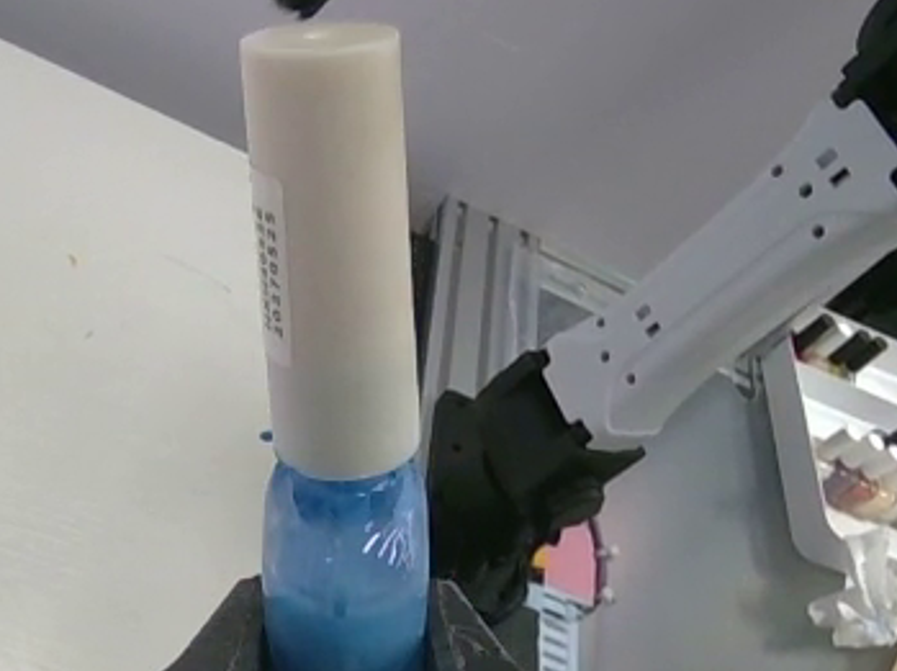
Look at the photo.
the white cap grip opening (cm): 1.5
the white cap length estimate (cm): 4.6
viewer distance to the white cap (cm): 9.7
